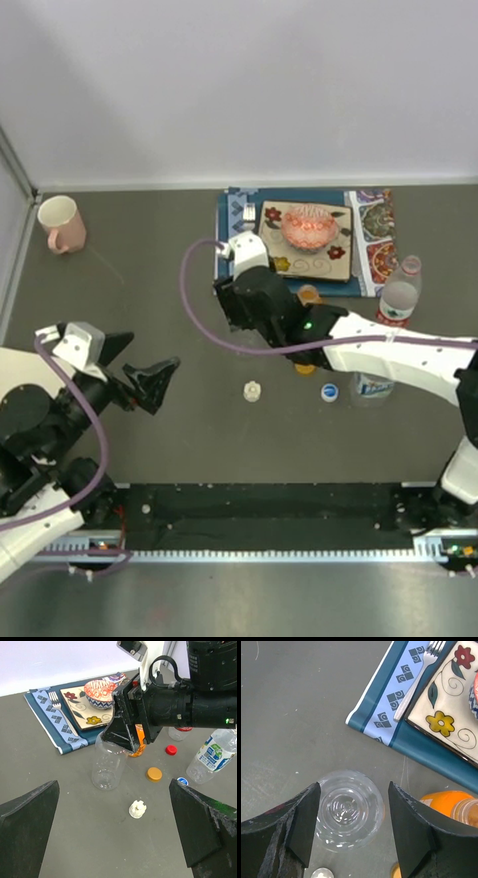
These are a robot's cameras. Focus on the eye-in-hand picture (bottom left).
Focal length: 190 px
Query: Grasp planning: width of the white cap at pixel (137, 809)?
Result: Just about 3.3 cm.
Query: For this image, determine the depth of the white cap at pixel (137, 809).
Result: Approximately 41.5 cm.
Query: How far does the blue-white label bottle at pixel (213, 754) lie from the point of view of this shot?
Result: Its depth is about 42.7 cm.
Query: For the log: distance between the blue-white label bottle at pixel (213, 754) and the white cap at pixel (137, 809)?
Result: Somewhere around 20.8 cm.
